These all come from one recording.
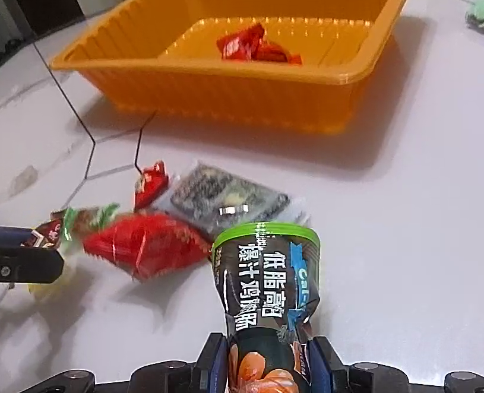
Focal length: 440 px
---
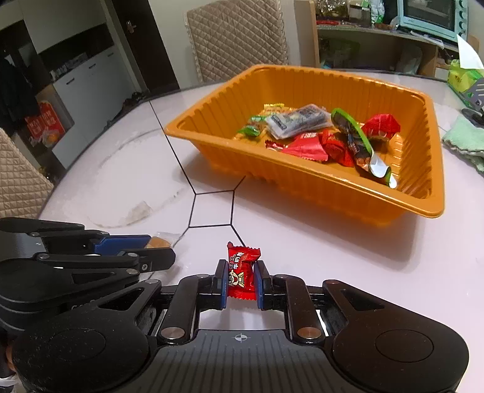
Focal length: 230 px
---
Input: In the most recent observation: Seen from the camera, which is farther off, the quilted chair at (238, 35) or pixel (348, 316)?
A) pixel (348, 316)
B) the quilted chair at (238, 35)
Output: B
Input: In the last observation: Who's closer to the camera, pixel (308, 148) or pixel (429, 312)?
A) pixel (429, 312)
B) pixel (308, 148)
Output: A
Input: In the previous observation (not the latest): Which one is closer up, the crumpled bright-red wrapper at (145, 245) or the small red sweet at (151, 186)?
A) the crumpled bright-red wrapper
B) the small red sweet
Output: A
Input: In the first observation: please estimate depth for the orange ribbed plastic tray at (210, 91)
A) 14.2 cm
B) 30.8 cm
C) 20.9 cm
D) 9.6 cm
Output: B
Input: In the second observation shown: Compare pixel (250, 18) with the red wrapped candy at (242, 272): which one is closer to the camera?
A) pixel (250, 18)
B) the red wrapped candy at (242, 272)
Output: B
